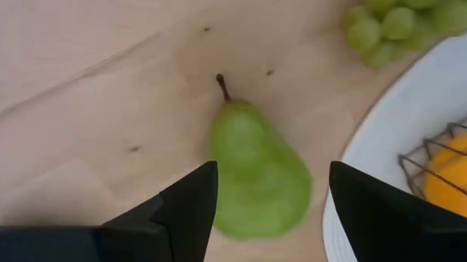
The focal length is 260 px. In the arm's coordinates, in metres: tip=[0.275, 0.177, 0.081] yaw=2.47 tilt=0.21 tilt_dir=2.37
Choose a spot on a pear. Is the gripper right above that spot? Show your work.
Pear: pixel (265, 178)
Where the gripper would land: (250, 135)
Gap right in the image ~ 0.007 m
Gap up in the image ~ -0.023 m
Image right, in the arm's axes = (cos(yaw), sin(yaw)) = (cos(2.47), sin(2.47)) = (-0.783, 0.622)
Image up, in the arm's axes = (-sin(yaw), cos(yaw)) = (-0.622, -0.783)
Move = gap right * image right + gap up * image up = 0.007 * (-0.783, 0.622) + (-0.023) * (-0.622, -0.783) = (0.009, 0.022) m
Target = tip + move = (0.275, 0.177) + (0.009, 0.022) = (0.284, 0.199) m
Length of the move = sqrt(0.009**2 + 0.022**2) = 0.024 m
Lined up (within 0.02 m)? 0.024 >= 0.02, so no
